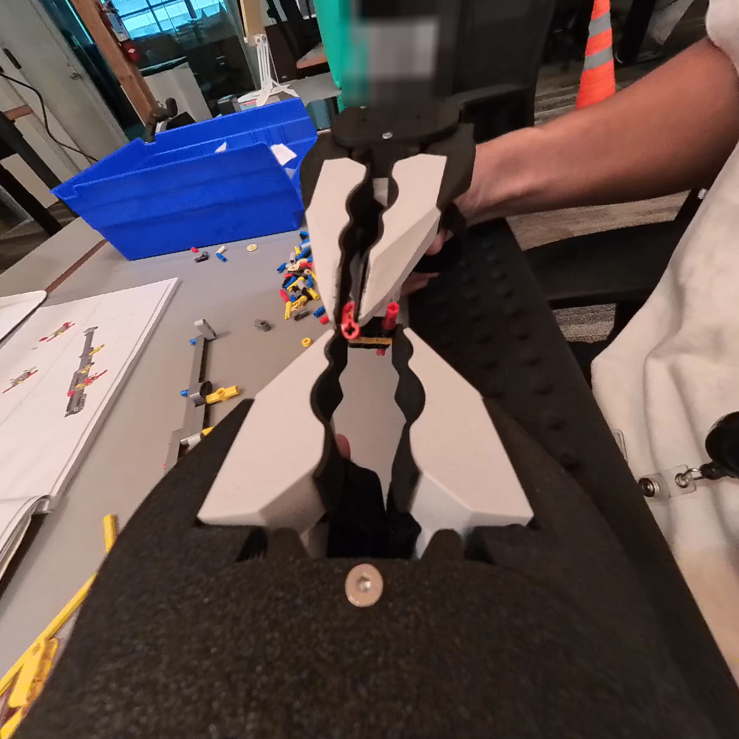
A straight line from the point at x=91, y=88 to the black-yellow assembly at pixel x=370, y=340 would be 635.9 centimetres long.
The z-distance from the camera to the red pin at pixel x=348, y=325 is 12.7 centimetres.
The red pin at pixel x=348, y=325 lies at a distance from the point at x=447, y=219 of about 9.1 centimetres.
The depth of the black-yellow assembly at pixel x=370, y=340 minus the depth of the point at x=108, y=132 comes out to -404.2 centimetres.
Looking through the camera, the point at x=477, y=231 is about 29.0 centimetres away.
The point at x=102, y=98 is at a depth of 415.4 centimetres.
